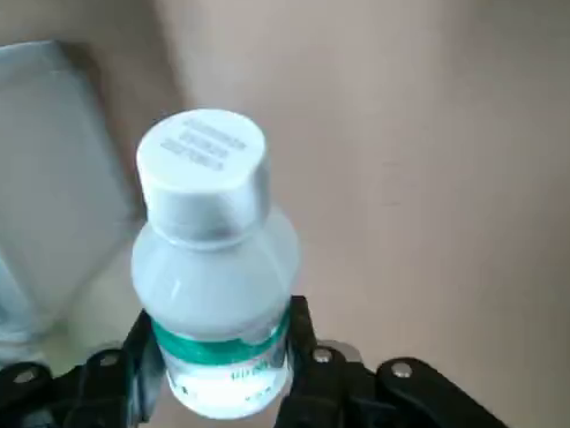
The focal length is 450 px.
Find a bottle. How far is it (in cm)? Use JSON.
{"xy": [215, 253], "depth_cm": 10.1}
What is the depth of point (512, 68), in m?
0.211
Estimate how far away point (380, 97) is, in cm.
23.9
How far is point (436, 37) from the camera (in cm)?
21.5
